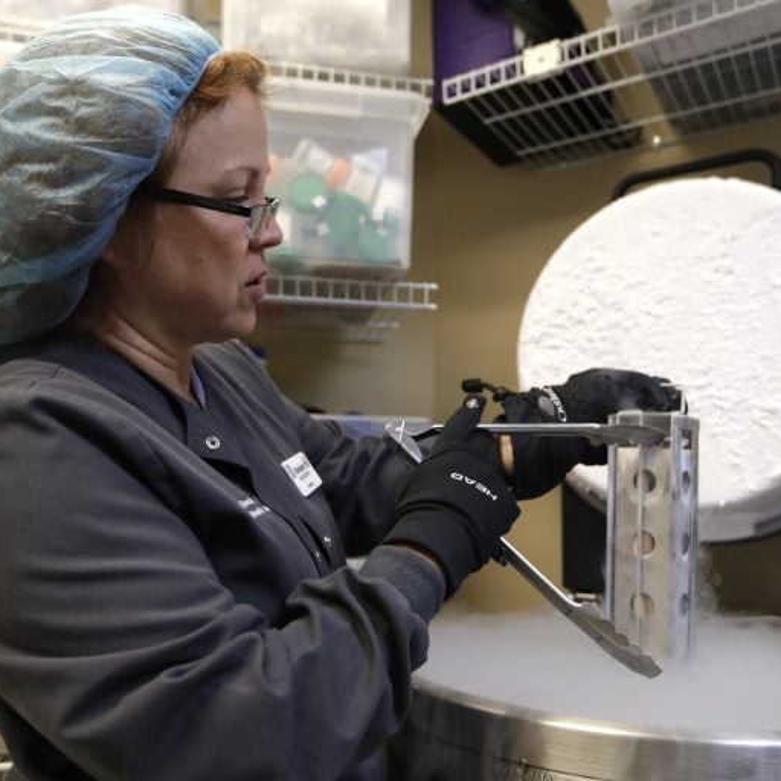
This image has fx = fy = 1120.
Would the black insulated glove @ (456,499) make it through a 50 mm-wide passage?
no
Okay, the black insulated glove @ (456,499) versus the frosted tank lid @ (734,339): which one's closer to the camera? Answer in a sentence.
The nearer to the camera, of the black insulated glove @ (456,499) and the frosted tank lid @ (734,339), is the black insulated glove.
How distant is the eyeglasses @ (224,206) from the blue surgical hair cap @ (57,173) (millimeters)? Answer in a sentence.
A straight line from the blue surgical hair cap @ (57,173) to the eyeglasses @ (224,206) would be 146 mm long.
